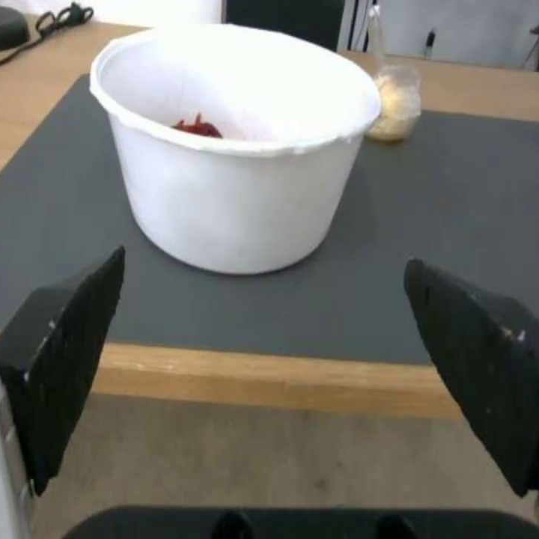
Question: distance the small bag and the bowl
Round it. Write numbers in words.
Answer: Thirty-one centimetres

